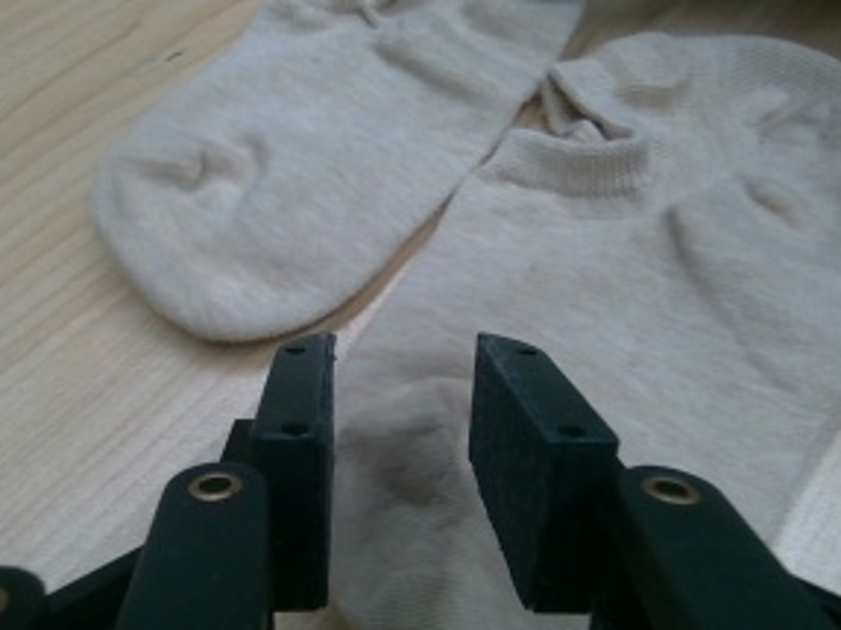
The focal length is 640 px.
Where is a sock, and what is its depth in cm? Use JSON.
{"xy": [660, 241], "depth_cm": 14.4}
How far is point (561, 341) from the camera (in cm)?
13.4
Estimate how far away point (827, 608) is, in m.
0.060
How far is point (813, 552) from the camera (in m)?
0.114
